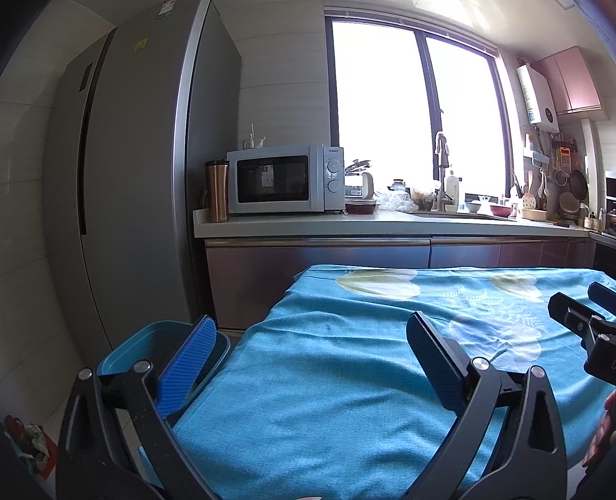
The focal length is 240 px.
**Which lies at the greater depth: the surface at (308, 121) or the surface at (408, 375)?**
surface at (308, 121)

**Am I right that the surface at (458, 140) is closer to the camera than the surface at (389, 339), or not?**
nope

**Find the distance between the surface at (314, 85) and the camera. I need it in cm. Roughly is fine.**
111

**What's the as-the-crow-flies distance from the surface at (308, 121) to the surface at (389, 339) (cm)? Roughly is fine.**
121

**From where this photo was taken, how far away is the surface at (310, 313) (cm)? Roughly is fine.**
32

